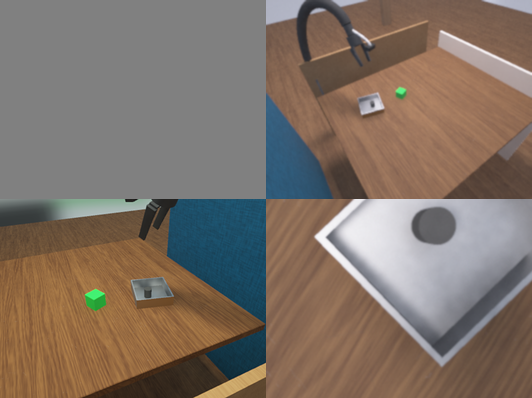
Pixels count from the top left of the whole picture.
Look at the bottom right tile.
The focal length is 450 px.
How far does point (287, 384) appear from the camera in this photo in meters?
0.39

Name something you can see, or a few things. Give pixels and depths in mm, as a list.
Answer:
- tray (480, 248): 387 mm
- cylinder (433, 225): 342 mm

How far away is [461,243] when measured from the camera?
38.4 cm

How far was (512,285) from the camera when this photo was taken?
1.202 ft

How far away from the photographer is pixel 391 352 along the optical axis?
1.295 ft
